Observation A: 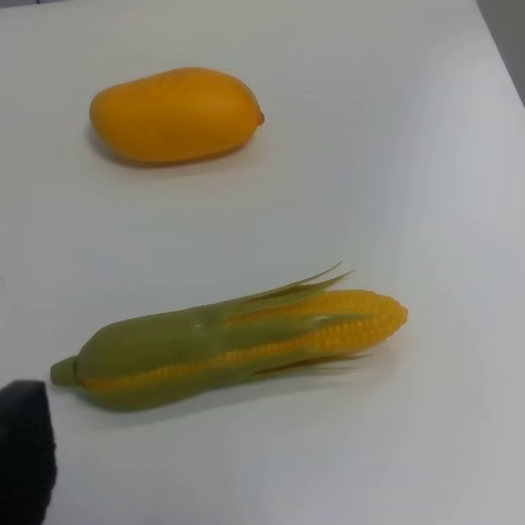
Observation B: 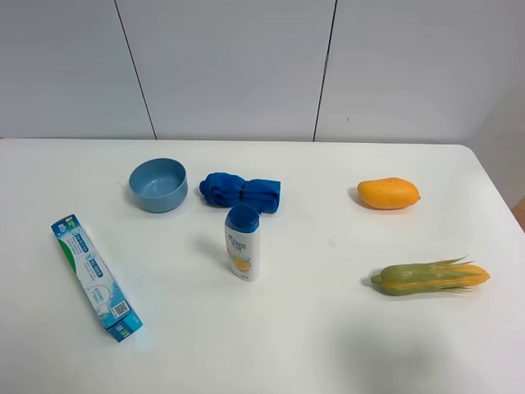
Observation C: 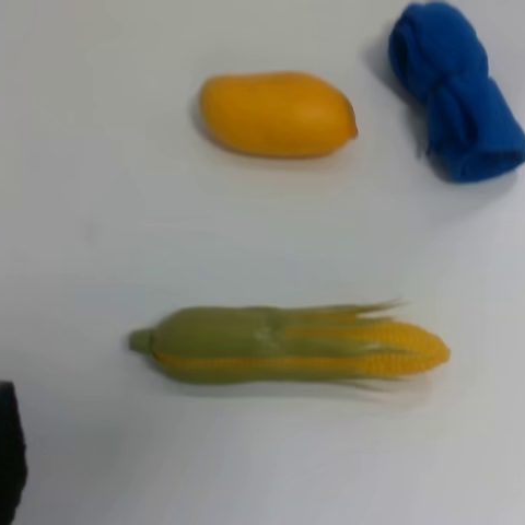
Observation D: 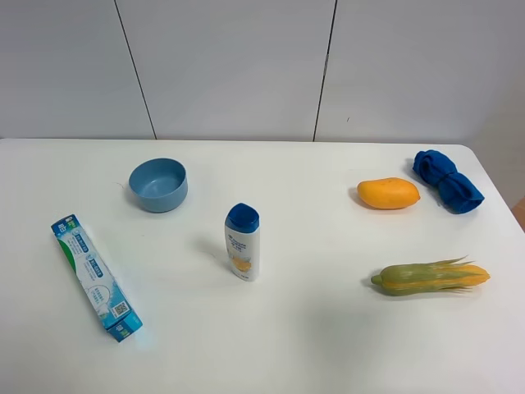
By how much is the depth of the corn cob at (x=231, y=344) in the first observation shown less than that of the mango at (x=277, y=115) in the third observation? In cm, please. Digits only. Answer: 11.1
